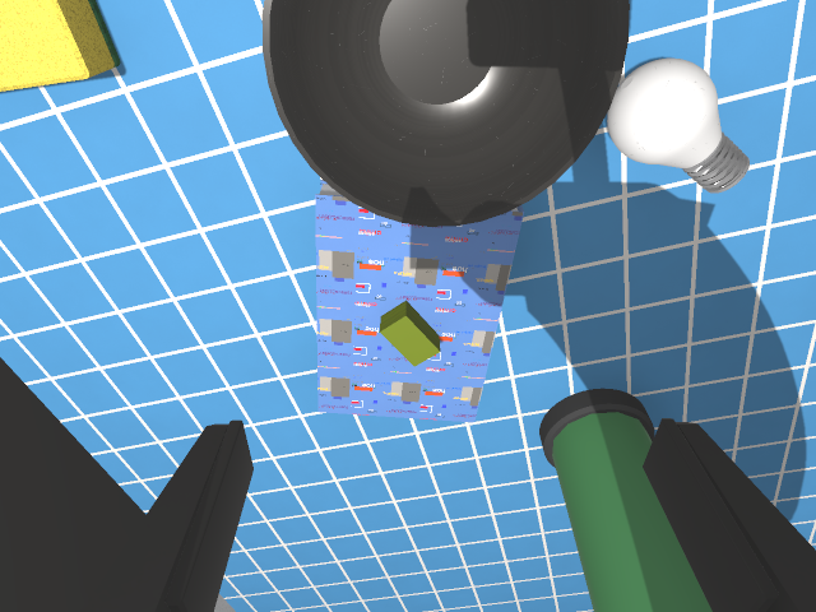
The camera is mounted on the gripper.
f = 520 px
How far ahead of your fingertips is the bulb at <675, 124>, counting only the way the gripper faces, in centimetres? Roughly is fine. Number only. -> 19
How far past the fingertips, in the pointing direction, is the surface at <430, 364>, in centimetres? Roughly is fine. Number only. -> 22
Is the bowl at <443, 97> less than 11 cm from the gripper's fingertips? -> no
camera to the block at <409, 333> distance pls
Measure in centimetres. Roughly is fine. Number only. -> 33
Which is closer, the surface at <100, 284> or the book at <432, 284>, to the gripper fingertips? -> book at <432, 284>
Distance from the end of the fingers to the surface at <731, 41>, please. Measure in centimetres. Roughly is fine. Number only. -> 29
Which way, and how far, should the hand shift sideways to be centered on the bulb at <675, 124>, in centimetres? Roughly is fine. Number only. Use signs: + is right. -> +12
